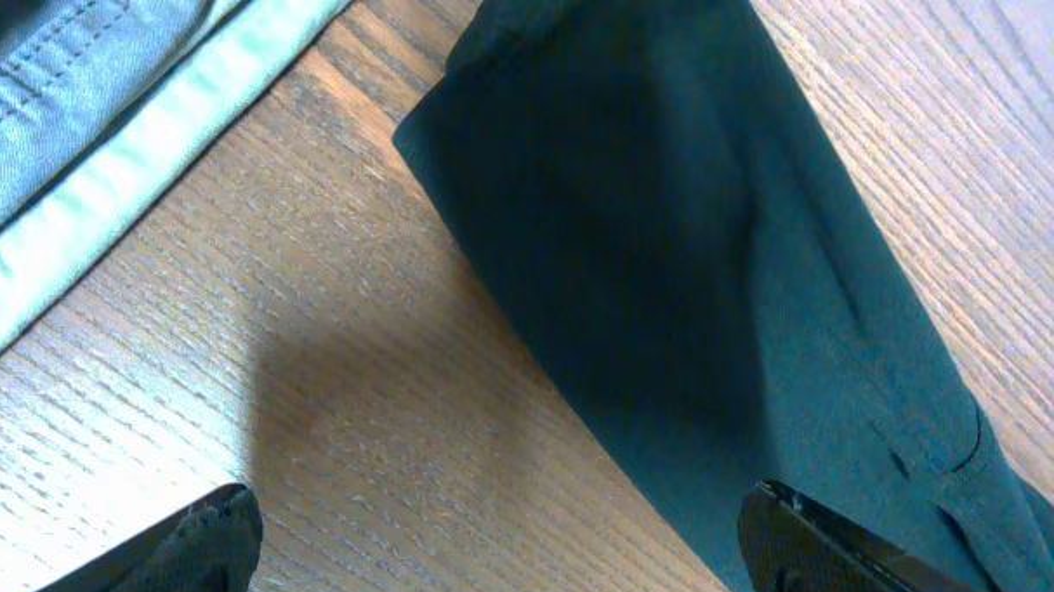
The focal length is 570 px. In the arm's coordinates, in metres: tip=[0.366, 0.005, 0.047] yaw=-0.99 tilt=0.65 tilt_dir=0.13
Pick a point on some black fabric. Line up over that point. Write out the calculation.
Black fabric: at (612, 141)
Going straight down, the gripper lands at: (428, 462)
Gap right in the image ≈ 0.052 m
Gap up in the image ≈ 0.095 m
Image right, in the arm's axes = (cos(yaw), sin(yaw)) = (cos(-0.99), sin(-0.99)) = (0.549, -0.836)
Image up, in the arm's axes = (-sin(yaw), cos(yaw)) = (0.836, 0.549)
Move = gap right * image right + gap up * image up = 0.052 * (0.549, -0.836) + 0.095 * (0.836, 0.549) = (0.108, 0.009) m
New position = tip + move = (0.366, 0.005) + (0.108, 0.009) = (0.474, 0.014) m
Length of the move = sqrt(0.108^2 + 0.009^2) = 0.108 m
Lined up already (within 0.02 m)? 0.108 >= 0.02, so no
